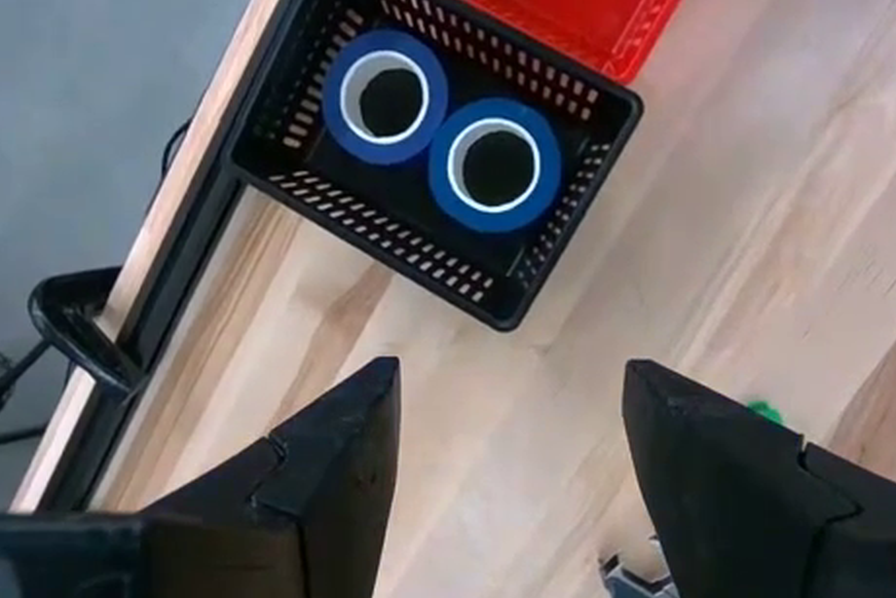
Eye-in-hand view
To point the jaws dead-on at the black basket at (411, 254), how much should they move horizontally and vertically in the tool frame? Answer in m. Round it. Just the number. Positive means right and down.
[-0.03, 0.03]

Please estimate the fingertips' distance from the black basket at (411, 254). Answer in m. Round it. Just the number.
0.19

